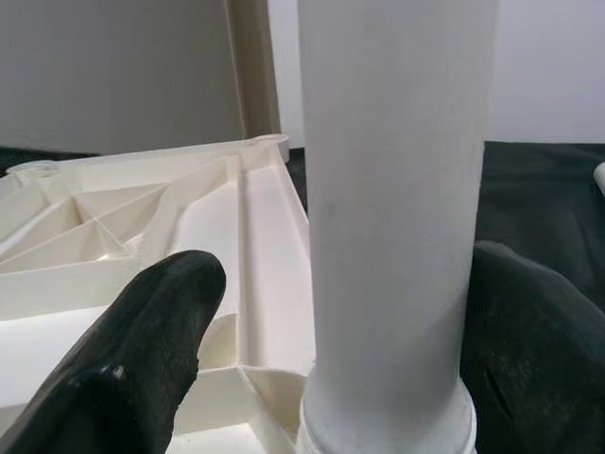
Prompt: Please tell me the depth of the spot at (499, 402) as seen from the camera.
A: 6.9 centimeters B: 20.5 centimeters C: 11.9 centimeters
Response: A: 6.9 centimeters

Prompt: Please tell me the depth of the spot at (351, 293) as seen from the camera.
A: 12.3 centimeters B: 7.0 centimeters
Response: B: 7.0 centimeters

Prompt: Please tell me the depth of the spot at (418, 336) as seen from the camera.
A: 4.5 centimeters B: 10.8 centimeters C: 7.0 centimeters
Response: C: 7.0 centimeters

